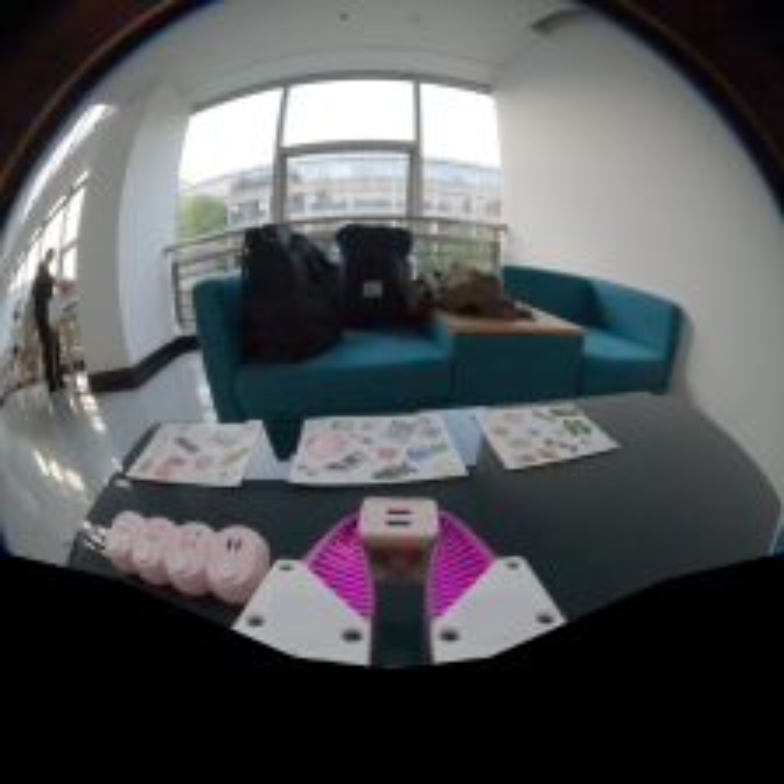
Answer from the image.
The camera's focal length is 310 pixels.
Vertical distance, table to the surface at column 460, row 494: 0.000 m
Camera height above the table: 0.243 m
